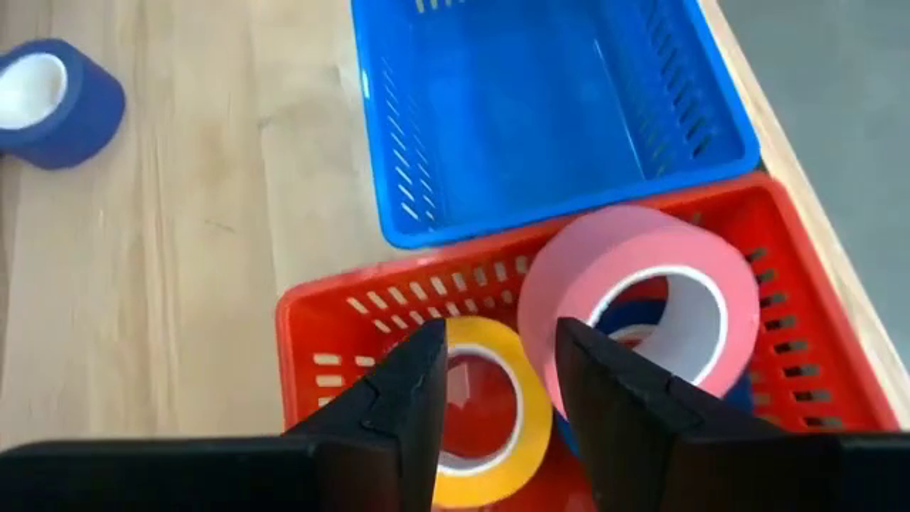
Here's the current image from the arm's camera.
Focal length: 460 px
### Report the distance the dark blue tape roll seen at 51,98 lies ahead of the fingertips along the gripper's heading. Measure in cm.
14.3 centimetres forward.

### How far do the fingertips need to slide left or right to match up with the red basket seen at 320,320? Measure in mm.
57 millimetres left, roughly.

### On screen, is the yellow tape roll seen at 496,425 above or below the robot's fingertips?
The yellow tape roll seen at 496,425 appears below the robot's fingertips in the 2D image.

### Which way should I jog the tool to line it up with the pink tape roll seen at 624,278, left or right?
Should be right.

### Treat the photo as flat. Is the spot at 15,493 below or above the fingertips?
In the photo, the spot at 15,493 is below the fingertips.

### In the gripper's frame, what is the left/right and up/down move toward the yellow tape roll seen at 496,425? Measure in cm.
Move the gripper 0.2 centimetres right and 6.4 centimetres down.

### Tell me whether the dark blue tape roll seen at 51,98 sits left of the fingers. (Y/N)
Y.

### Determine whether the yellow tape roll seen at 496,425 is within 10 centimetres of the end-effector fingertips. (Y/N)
Y.

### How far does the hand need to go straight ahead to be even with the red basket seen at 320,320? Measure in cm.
Approximately 3.6 centimetres.

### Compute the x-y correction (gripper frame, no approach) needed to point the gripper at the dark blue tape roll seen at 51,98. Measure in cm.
Move 21.7 centimetres left and 5.0 centimetres up.

